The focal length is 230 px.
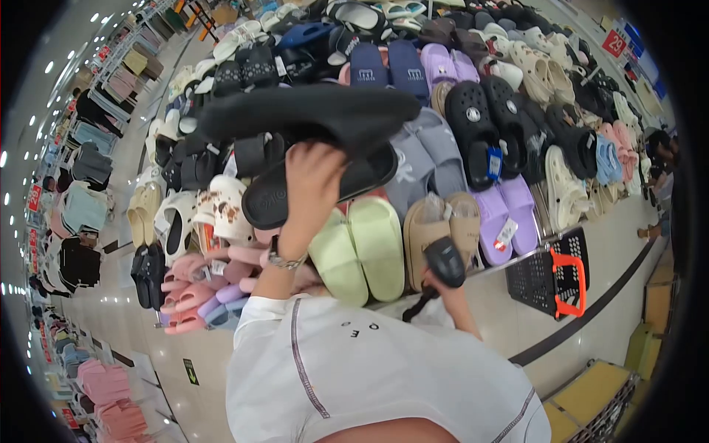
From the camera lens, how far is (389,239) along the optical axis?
18.85 inches

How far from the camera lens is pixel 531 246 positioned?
1.514 ft

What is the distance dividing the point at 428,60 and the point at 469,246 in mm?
517

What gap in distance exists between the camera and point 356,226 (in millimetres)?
499

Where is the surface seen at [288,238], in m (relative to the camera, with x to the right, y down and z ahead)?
(-0.069, 0.021, 0.292)

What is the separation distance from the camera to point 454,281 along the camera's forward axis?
1.134ft

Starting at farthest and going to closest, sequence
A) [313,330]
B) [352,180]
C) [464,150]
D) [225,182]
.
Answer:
[225,182] → [464,150] → [352,180] → [313,330]

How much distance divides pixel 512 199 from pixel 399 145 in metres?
0.343

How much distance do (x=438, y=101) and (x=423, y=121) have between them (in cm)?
10.7

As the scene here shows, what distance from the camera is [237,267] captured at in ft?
1.872

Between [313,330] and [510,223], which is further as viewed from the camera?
[510,223]

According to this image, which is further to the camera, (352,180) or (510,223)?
(510,223)

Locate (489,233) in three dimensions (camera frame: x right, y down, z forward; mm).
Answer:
(381, 27, 495)

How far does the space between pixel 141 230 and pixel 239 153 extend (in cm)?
59.4

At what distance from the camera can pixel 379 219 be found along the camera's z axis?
48.7 cm

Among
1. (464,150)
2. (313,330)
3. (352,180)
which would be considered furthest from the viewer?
(464,150)

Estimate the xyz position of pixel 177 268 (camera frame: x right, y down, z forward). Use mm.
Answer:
(-494, 137, 546)

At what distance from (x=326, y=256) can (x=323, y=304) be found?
0.585 feet

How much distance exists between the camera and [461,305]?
0.348 meters

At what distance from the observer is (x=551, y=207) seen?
441 millimetres

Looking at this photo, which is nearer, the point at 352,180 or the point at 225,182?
the point at 352,180

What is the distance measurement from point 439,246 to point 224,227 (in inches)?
20.31

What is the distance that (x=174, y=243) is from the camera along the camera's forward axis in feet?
1.815
